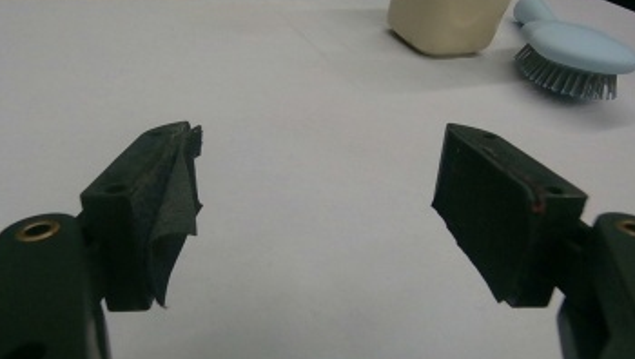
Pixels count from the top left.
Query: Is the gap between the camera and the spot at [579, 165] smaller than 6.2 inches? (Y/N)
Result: N.
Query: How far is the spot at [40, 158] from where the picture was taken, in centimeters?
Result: The spot at [40, 158] sits 18.8 centimeters from the camera.
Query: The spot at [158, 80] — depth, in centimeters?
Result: From the viewpoint of this photo, the spot at [158, 80] is 26.1 centimeters away.
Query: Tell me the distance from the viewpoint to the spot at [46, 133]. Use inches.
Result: The spot at [46, 133] is at a depth of 8.0 inches.
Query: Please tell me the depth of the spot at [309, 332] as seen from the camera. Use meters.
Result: The spot at [309, 332] sits 0.143 meters from the camera.
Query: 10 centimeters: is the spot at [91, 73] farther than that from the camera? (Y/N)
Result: Y.
